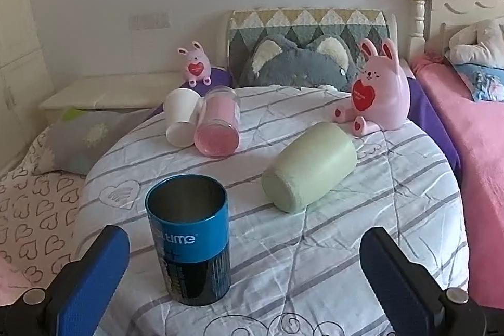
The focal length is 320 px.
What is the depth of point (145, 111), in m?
1.290
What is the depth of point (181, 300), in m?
0.267
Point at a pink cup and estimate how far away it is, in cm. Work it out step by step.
Location: (218, 127)
Edge pixels: (197, 121), (238, 122)
Span in pixels = sqrt((238 - 197)^2 + (122 - 121)^2) = 41 px
Real span ≈ 6.0 cm
Depth = focal length * real span / span in pixels = 320 * 6.0 / 41 = 46.8 cm
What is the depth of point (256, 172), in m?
0.441
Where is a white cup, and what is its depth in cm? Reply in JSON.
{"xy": [183, 104], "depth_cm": 52.9}
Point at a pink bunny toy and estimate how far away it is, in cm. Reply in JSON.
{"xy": [379, 106], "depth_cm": 48.1}
